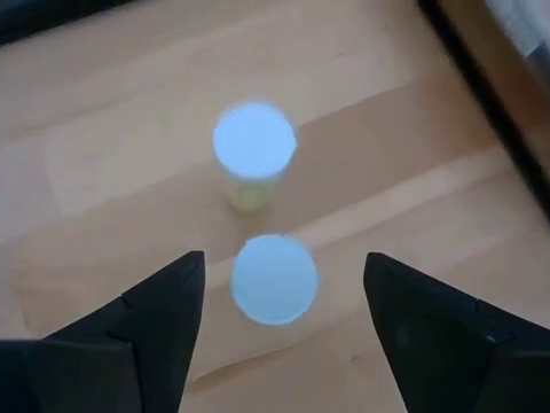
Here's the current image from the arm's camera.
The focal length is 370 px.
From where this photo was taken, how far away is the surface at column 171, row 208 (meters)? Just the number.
0.172
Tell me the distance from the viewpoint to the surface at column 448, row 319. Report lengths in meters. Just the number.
0.069
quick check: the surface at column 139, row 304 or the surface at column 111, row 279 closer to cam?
surface at column 139, row 304
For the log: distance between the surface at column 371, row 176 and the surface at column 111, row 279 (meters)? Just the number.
0.132
